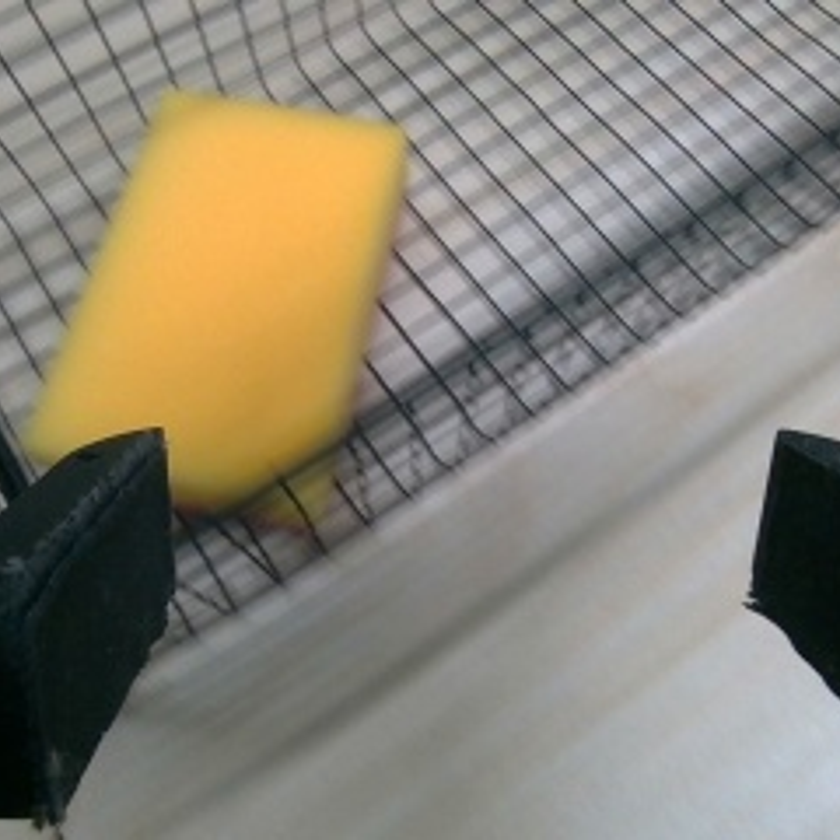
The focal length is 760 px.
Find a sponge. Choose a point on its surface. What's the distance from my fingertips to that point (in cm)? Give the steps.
Where the fingertips would meet: pixel (464, 470), depth ≈ 11.4 cm
Sponge: pixel (229, 299), depth ≈ 18.4 cm
Ahead = object depth − fingertip depth = 18.4 − 11.4 = 7.0 cm
Right of the fingertips ≈ -5.1 cm
Down from the fingertips ≈ -3.7 cm
Total distance = √(ahead² + right² + down²) = √(7.0² + (-5.1)² + (-3.7)²) = 9.4 cm
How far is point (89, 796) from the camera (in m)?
0.18
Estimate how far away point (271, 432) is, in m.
0.17
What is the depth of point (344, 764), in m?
0.18
